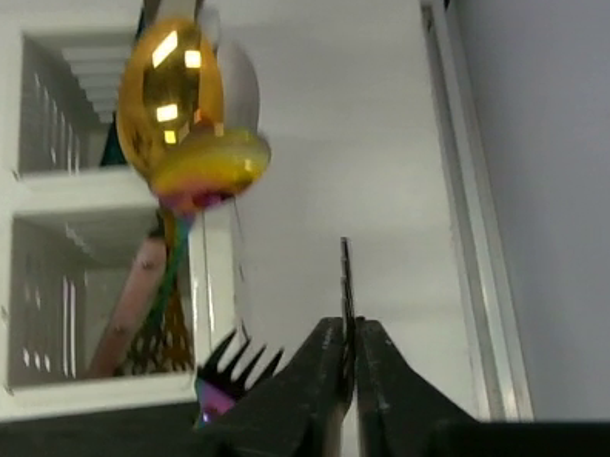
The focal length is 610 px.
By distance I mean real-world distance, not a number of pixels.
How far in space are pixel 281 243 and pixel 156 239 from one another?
0.132 m

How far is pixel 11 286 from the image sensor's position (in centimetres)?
25.7

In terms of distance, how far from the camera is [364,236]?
15.95 inches

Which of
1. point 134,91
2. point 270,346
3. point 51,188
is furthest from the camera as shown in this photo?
point 270,346

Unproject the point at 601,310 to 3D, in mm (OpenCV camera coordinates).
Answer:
(163, 45, 320)

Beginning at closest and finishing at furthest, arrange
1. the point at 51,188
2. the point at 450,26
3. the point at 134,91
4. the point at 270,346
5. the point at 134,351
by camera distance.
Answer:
the point at 134,91, the point at 51,188, the point at 134,351, the point at 270,346, the point at 450,26

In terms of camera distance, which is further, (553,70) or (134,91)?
(553,70)

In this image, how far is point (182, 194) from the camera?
23.8 centimetres

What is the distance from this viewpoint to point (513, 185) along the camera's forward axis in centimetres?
42.2

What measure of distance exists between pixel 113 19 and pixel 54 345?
16.1 cm

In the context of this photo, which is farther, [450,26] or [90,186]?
[450,26]

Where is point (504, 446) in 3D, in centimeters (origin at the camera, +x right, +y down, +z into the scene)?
(1.1, 1.2, 3.2)

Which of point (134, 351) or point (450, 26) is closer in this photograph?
point (134, 351)

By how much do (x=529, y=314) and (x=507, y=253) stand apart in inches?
1.98

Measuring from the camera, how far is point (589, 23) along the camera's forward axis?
314mm

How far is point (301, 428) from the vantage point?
7.9 cm

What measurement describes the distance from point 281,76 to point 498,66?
6.20 inches

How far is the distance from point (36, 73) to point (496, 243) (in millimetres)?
312

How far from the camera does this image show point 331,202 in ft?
1.352

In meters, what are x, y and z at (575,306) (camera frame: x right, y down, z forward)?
(0.161, 0.047, 0.348)

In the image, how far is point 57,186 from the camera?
0.271m

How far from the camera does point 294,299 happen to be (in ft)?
1.280

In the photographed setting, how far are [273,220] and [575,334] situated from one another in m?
0.202
